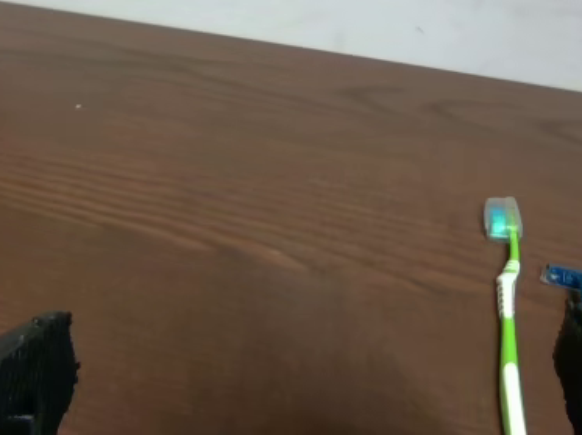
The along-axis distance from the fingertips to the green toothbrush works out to 23.4 cm.
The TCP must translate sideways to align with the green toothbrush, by 13.9 cm to the right.
